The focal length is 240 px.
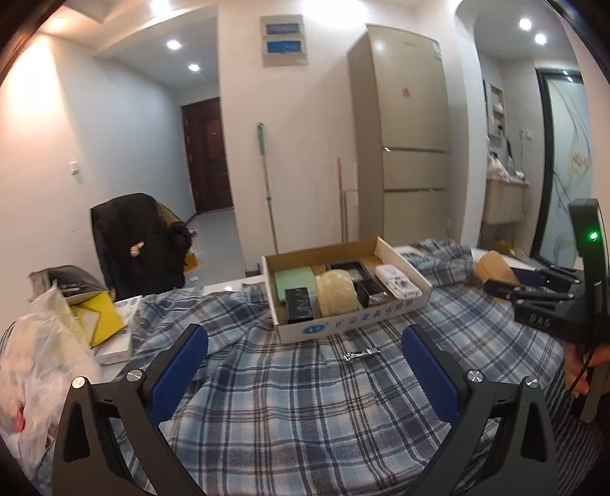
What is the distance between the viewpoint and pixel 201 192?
390.2cm

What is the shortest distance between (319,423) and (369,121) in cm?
148.7

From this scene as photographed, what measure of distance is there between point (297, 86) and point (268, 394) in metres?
1.755

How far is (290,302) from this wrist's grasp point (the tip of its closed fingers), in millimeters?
189

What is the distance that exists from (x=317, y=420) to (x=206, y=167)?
4.325 metres

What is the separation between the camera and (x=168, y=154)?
286.7cm

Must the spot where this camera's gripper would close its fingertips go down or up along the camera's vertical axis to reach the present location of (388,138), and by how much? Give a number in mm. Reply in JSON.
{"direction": "up", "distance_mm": 700}

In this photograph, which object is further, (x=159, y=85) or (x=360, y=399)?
(x=159, y=85)

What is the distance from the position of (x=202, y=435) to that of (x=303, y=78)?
6.078ft

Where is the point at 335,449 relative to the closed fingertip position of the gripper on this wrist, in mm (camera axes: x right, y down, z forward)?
(29, 143, 32)

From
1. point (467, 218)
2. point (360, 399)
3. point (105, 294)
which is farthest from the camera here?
point (467, 218)

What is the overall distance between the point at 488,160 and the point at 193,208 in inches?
172.34

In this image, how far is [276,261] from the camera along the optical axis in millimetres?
440

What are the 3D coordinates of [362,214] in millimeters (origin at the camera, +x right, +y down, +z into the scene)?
(436, -320, 1708)

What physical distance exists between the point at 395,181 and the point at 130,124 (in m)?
2.761

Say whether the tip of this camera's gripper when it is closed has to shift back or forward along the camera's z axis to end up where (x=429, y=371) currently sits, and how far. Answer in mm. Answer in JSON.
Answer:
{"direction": "back", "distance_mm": 55}

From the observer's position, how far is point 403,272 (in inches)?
15.29

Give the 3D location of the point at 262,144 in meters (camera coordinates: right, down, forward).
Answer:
(-0.294, -0.779, 1.470)

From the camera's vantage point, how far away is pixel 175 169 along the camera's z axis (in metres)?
3.173

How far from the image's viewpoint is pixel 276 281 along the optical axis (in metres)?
0.418

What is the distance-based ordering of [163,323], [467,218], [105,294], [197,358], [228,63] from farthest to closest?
[467,218]
[228,63]
[105,294]
[163,323]
[197,358]

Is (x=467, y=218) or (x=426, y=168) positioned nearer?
(x=426, y=168)

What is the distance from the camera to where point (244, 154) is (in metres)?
1.499

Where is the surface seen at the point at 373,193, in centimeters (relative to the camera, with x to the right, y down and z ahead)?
(44.5, -41.4, 143.5)

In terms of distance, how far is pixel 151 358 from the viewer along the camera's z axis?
0.242 meters

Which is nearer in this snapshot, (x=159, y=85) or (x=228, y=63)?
(x=228, y=63)

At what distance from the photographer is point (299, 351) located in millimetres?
285
